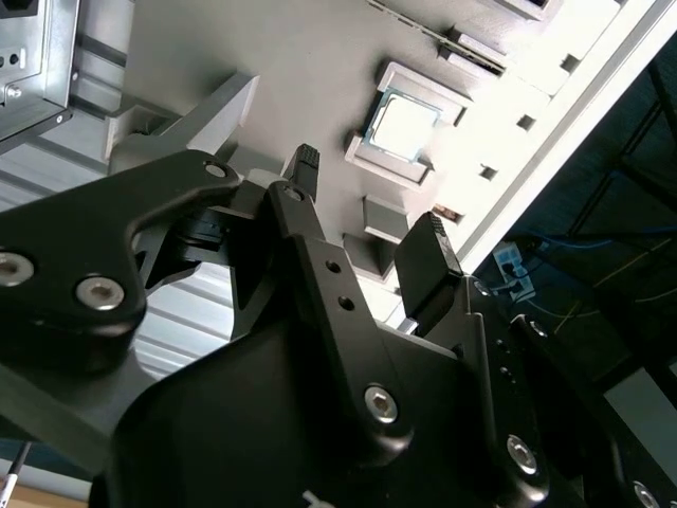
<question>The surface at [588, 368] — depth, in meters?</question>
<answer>1.561 meters.</answer>
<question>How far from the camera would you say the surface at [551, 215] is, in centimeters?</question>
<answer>121.1 centimeters.</answer>
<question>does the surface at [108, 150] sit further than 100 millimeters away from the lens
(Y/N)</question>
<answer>Y.</answer>
